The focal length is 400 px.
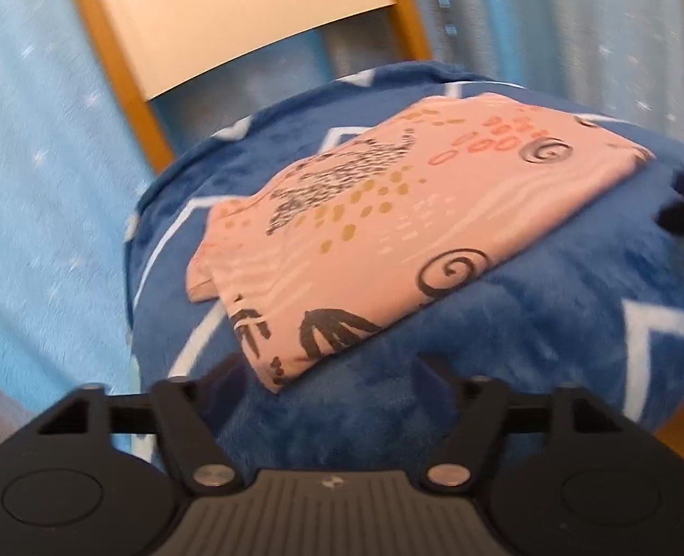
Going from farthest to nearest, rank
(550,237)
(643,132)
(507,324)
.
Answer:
(643,132) > (550,237) > (507,324)

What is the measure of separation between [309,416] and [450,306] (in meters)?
0.076

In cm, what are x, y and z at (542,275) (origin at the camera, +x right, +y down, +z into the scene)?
(9.3, -0.1, 16.9)

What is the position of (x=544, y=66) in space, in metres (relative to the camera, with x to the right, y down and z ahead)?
(0.297, -0.303, 0.469)

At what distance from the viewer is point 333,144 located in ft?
1.177

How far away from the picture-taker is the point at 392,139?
11.24 inches

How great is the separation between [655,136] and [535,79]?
1.110 ft

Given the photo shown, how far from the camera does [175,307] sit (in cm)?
23.6

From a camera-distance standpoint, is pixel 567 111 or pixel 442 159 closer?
pixel 442 159

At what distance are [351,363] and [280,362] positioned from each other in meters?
0.030

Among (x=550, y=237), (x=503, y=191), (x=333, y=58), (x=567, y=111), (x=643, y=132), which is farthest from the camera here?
(x=333, y=58)

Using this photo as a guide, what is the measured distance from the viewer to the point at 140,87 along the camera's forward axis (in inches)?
14.13

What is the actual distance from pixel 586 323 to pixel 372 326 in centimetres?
9.7

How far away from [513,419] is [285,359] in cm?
10.7

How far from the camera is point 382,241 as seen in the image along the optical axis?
0.679ft

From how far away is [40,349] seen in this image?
1.279 ft

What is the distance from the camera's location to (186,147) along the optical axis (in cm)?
44.6

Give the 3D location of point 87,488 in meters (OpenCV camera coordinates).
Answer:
(-0.041, 0.035, 0.049)

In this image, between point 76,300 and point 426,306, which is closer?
point 426,306

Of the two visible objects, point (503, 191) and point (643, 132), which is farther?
point (643, 132)

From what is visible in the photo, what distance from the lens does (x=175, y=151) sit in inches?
17.31

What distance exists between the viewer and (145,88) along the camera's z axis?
36.3 cm

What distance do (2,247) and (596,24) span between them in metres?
0.830
